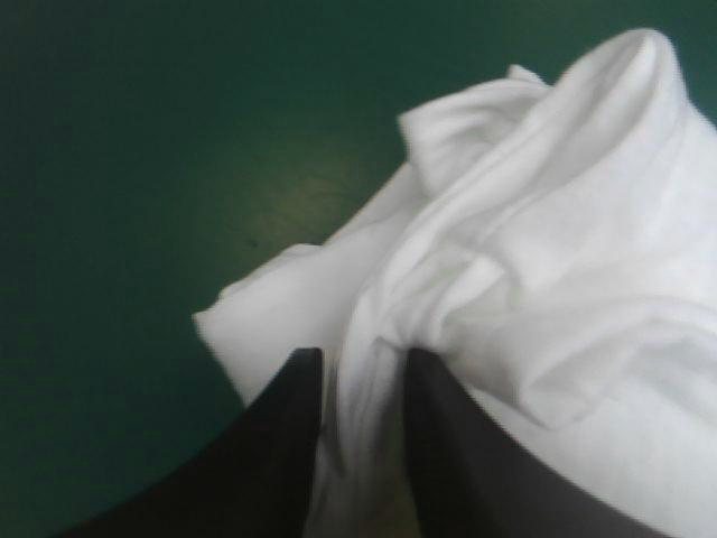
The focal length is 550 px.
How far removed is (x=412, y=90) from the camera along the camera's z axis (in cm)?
16.1

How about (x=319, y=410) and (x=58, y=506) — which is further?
(x=58, y=506)

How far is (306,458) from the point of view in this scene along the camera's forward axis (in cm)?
9.9

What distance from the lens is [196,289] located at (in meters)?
0.163

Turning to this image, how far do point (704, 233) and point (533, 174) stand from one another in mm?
36

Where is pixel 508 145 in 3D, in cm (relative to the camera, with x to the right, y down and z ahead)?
(3.3, -2.1, 12.1)

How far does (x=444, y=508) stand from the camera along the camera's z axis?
0.080m

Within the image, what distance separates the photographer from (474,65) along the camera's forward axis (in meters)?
0.158

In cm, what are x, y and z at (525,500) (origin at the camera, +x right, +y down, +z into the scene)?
(2.0, 3.1, 6.7)

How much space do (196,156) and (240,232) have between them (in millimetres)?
30

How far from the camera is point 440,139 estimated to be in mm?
131

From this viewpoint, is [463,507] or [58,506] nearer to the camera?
[463,507]

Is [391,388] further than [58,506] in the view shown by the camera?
No

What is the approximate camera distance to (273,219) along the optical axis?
0.162 metres

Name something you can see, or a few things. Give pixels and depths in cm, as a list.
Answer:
- T-shirt (538, 259): 11.3 cm

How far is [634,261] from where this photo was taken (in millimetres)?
113

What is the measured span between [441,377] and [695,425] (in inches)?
2.11

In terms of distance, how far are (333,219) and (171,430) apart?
75 mm
